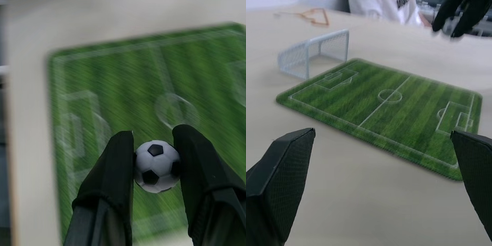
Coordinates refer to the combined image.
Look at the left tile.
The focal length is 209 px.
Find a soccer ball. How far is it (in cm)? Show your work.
Location: (156, 165)
Edge pixels: (156, 193), (158, 140)
Size in pixels = sqrt((158 - 156)^2 + (193 - 140)^2) = 53 px
Real size: about 2.1 cm
Depth = focal length * real size / size in pixels = 209 * 2.1 / 53 = 8.3 cm
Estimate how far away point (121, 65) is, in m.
0.223
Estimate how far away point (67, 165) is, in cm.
17.5
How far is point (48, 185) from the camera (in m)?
0.168
